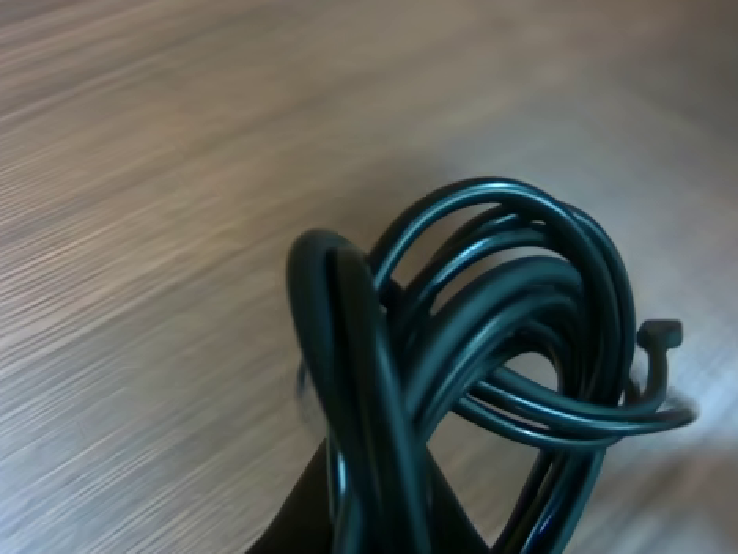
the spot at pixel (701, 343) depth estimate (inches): 12.7
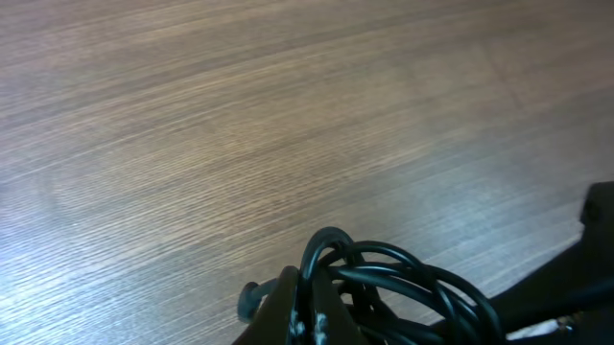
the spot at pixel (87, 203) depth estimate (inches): 9.7
